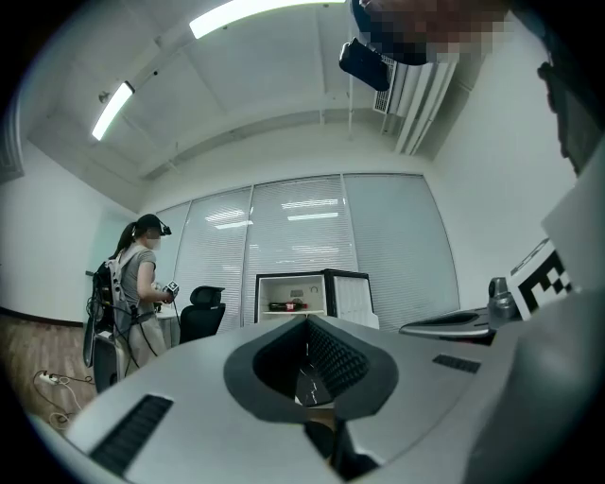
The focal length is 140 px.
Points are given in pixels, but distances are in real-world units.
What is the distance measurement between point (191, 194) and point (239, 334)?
2575mm

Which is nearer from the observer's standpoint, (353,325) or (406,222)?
(353,325)

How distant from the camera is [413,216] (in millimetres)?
1276

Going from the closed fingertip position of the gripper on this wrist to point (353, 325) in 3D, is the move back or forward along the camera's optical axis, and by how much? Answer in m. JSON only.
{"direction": "back", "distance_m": 0.019}

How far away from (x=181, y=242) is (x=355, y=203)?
7.366 feet

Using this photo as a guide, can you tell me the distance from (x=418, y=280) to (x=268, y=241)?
1488 millimetres

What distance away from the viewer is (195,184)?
6.174 feet

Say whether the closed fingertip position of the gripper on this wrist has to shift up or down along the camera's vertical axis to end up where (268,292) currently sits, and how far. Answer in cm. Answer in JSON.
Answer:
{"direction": "down", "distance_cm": 27.4}

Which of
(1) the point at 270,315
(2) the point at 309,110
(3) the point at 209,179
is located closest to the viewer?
(1) the point at 270,315

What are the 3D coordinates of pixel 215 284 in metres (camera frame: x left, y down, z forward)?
(0.935, 0.436, 1.338)

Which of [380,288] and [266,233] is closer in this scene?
[380,288]

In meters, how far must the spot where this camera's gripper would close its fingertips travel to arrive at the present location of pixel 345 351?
0.047

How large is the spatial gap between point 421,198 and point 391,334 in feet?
6.174

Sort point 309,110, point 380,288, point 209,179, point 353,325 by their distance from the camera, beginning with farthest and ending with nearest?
1. point 209,179
2. point 309,110
3. point 380,288
4. point 353,325

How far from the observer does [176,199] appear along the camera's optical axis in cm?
186.5

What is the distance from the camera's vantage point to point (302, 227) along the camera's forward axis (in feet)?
4.591

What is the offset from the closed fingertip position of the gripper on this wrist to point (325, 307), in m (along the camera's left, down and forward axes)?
(-0.108, 0.289, 0.599)

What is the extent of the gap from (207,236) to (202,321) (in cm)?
103.6

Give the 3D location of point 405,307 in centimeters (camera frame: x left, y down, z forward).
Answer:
(-89.8, 57.5, 104.6)

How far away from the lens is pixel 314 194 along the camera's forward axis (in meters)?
1.505

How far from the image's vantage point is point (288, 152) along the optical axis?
1.760 m

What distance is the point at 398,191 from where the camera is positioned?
1.379 meters

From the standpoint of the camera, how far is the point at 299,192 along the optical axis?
154.2cm

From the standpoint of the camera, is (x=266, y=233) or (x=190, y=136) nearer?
(x=266, y=233)

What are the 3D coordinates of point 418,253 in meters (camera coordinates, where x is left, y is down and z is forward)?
(-1.108, 0.105, 1.163)

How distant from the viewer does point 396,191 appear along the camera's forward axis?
4.535 feet

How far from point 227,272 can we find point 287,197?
1041 mm
